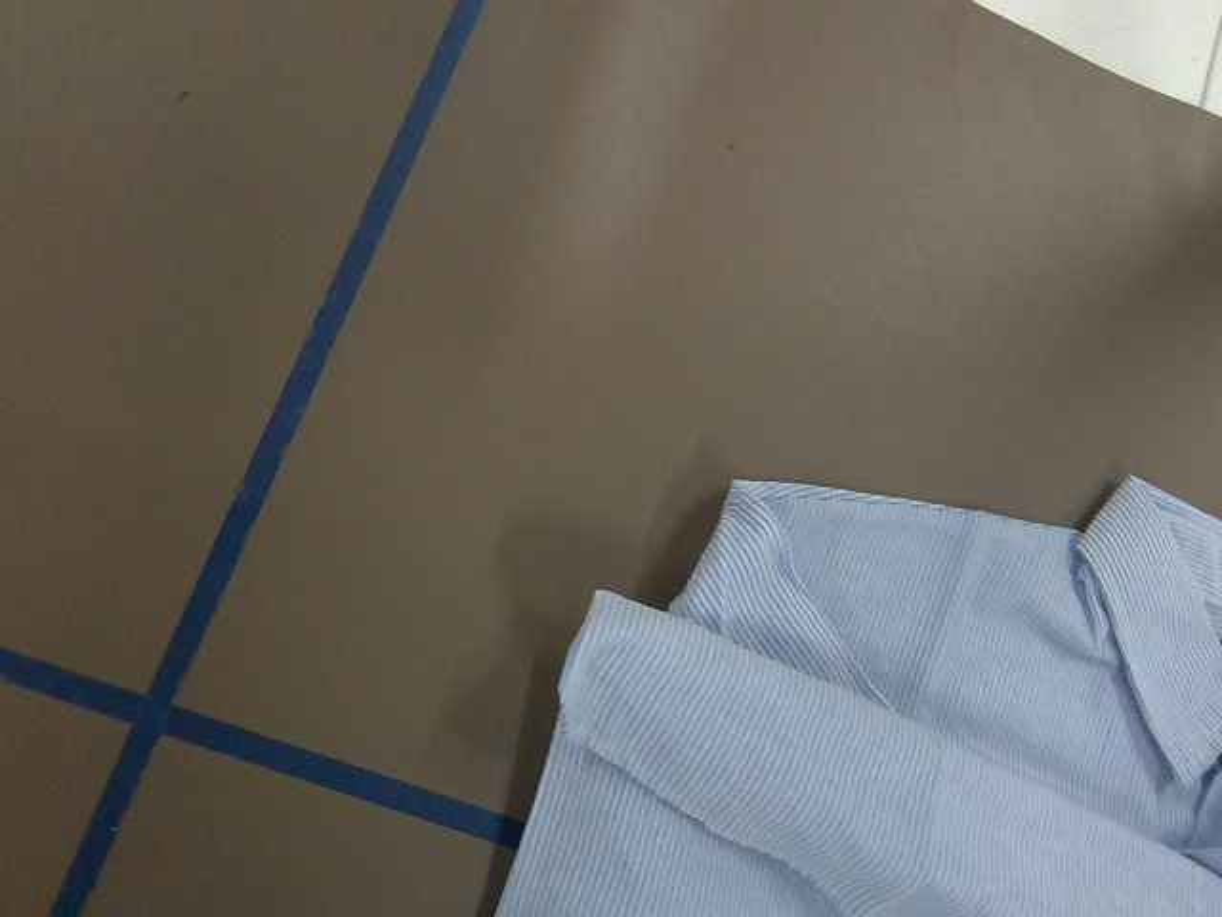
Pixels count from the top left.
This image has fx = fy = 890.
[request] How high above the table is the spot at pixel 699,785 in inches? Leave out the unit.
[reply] 1.5
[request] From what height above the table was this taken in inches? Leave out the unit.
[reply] 13.2
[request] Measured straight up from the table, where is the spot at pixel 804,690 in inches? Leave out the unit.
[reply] 1.6
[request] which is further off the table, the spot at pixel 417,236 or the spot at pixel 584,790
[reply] spot at pixel 584,790
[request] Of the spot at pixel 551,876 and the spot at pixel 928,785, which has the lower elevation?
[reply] spot at pixel 551,876
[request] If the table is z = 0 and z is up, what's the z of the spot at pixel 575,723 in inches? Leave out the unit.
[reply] 1.3
